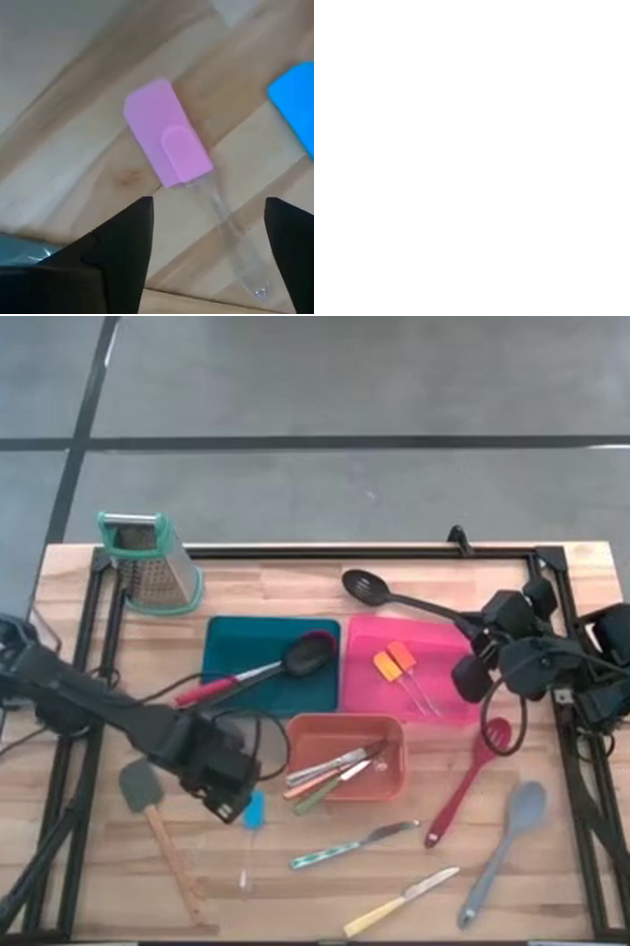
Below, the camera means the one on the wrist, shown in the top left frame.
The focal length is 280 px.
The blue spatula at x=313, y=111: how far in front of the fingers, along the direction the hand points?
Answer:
6.1 cm forward.
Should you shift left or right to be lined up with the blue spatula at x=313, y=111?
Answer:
Right!
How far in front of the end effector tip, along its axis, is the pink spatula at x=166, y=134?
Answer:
I'd say 5.7 cm.
